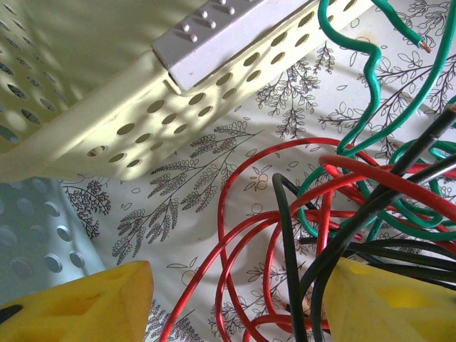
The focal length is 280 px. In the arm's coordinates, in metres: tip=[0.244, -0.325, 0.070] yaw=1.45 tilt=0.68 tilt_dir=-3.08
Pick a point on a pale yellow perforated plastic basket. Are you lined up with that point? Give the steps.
Pale yellow perforated plastic basket: pixel (92, 105)
Where the gripper would land if lowered straight down: (250, 258)
Gap right in the image ~ -0.036 m
Gap up in the image ~ 0.049 m
Image right, in the arm's axes = (cos(yaw), sin(yaw)) = (cos(1.45), sin(1.45)) = (0.121, 0.993)
Image up, in the arm's axes = (-sin(yaw), cos(yaw)) = (-0.993, 0.121)
Move = gap right * image right + gap up * image up = -0.036 * (0.121, 0.993) + 0.049 * (-0.993, 0.121) = (-0.053, -0.030) m
New position = tip + move = (0.244, -0.325) + (-0.053, -0.030) = (0.191, -0.355) m
Length of the move = sqrt((-0.053)**2 + (-0.030)**2) = 0.061 m
Lined up (within 0.02 m)? 0.061 >= 0.02, so no
